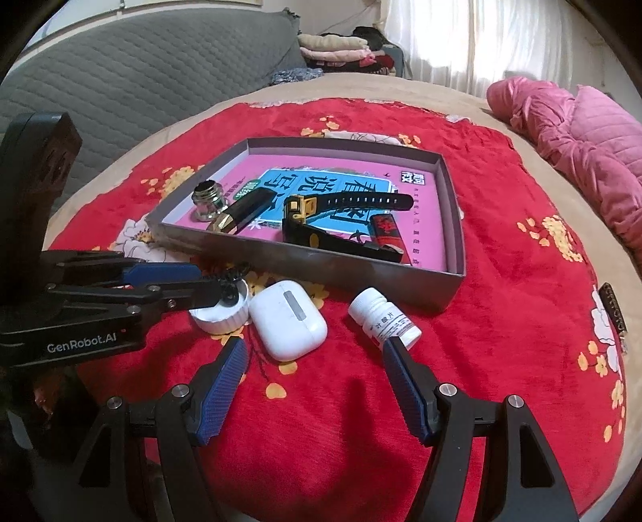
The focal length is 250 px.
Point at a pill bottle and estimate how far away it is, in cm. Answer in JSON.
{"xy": [382, 321], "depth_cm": 14.5}
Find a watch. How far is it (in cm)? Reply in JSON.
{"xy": [299, 207], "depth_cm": 18.2}
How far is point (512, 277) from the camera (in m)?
0.18
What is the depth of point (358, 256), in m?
0.16
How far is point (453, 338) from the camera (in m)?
0.15
